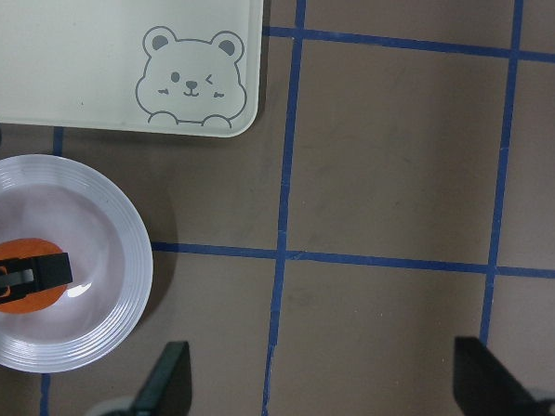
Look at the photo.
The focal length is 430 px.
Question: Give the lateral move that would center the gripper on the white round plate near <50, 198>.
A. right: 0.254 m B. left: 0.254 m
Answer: B

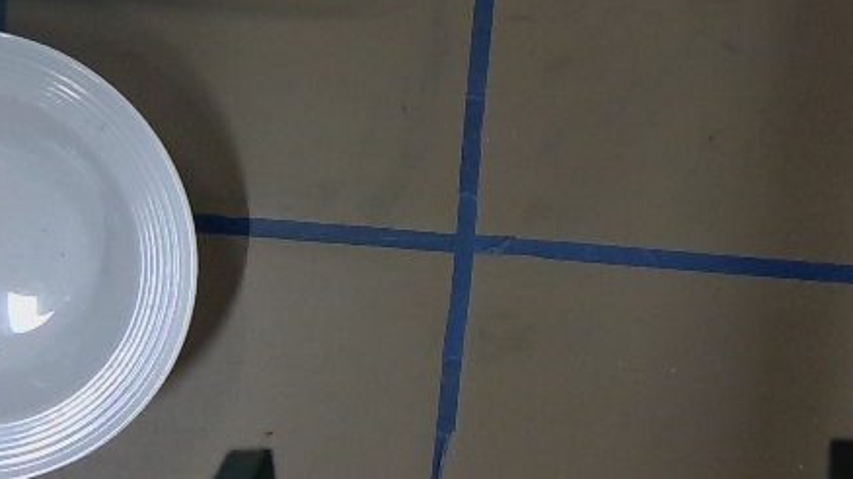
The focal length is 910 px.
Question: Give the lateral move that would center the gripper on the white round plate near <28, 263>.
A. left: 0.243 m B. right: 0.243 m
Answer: A

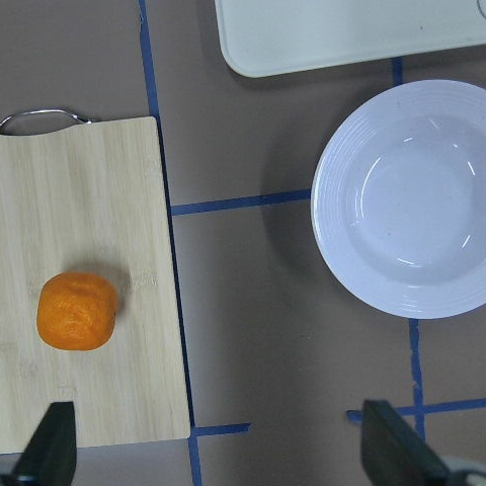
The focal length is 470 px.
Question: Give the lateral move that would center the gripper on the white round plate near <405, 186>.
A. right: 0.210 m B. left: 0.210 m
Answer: A

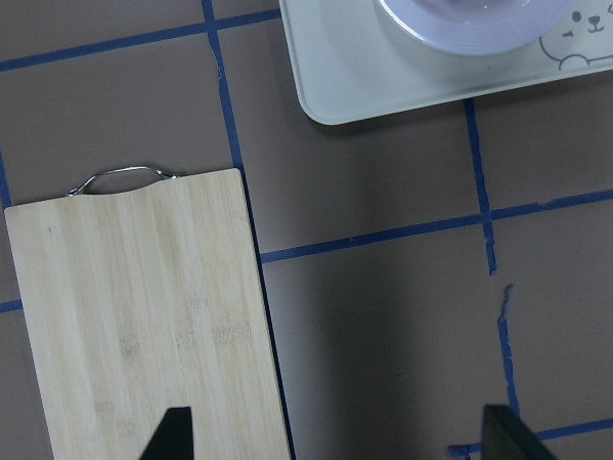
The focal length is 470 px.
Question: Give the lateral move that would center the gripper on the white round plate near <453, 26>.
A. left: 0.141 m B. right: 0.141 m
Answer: B

